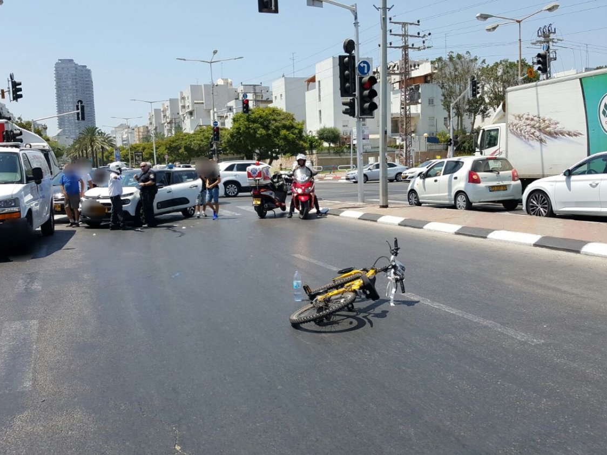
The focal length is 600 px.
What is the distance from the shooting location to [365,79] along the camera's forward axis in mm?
17646

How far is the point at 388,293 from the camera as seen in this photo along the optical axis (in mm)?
7046

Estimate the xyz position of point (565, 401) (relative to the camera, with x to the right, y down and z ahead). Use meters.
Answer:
(1.75, 1.16, 4.00)

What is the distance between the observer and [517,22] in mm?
34384

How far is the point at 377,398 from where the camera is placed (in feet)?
13.6

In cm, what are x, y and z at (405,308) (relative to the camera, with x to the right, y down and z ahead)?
(111, 88, 648)

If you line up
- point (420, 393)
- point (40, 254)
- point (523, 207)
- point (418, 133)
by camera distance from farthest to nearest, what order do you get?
point (418, 133)
point (523, 207)
point (40, 254)
point (420, 393)

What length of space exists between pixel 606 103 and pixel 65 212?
15935 millimetres

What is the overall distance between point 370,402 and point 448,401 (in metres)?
0.53

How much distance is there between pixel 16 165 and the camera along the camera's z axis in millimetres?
11783

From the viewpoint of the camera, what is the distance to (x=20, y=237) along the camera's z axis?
10734mm

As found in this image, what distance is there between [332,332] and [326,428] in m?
2.05

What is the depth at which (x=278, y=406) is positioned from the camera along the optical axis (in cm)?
405

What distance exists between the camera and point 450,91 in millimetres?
64801

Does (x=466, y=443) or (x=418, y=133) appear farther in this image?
(x=418, y=133)

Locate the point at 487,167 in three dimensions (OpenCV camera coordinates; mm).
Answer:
(5040, -1643, 16368)

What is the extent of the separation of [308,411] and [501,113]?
19.3m

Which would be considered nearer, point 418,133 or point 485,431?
point 485,431

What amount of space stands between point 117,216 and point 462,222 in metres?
8.69

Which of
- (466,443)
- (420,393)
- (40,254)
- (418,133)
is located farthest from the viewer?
(418,133)

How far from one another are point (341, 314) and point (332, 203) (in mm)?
14956

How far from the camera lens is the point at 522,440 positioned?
350 cm
